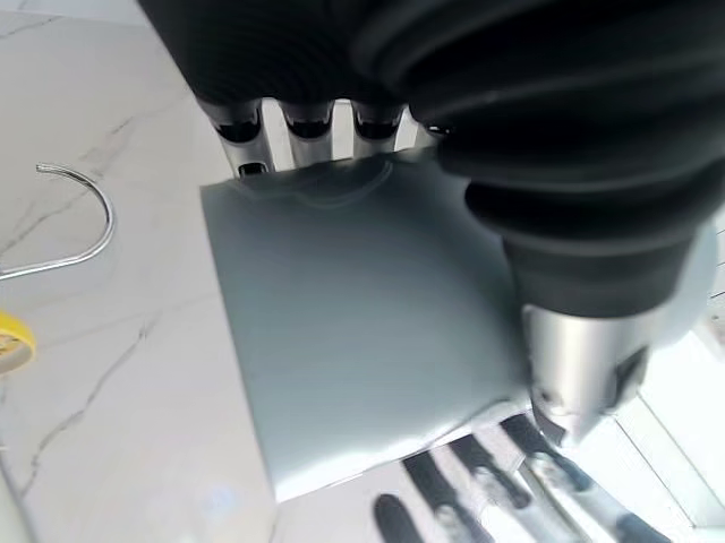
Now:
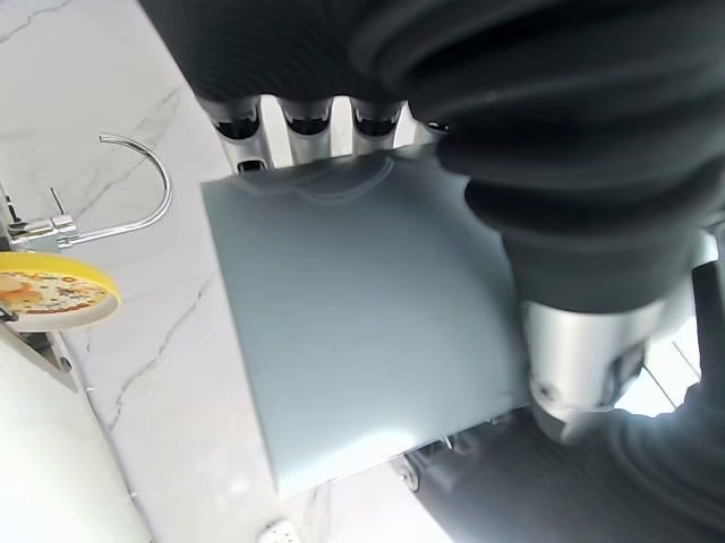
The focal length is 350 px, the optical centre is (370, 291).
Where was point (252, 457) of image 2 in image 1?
[192, 522]
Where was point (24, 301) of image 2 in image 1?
out of view
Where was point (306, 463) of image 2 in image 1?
moved
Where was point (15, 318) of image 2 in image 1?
out of view
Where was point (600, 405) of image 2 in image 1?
on the gripper
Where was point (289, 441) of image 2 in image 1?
moved
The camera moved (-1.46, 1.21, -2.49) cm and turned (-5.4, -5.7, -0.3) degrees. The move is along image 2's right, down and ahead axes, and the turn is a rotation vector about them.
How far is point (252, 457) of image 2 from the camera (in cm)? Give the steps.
Same point in image 1: (192, 522)
Lens distortion: small
Corrected for the turn = (192, 522) rotated by (5.4, 5.7, 0.3) degrees = (241, 468)
Disparity in x = 241 - 252 = -11 px
Pixels from centre = 241 - 370 = -129 px
Depth = (focal length * move right - pixels from centre * move ahead) / disparity = (350 * (-1.46) - (-129) * (-2.49)) / (-11) = (-511 - 321.21) / (-11) = -832.21 / (-11) = 75.7 cm
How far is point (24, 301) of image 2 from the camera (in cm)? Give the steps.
Same point in image 1: out of view, so can't triangulate
Depth ≈ 46.1 cm
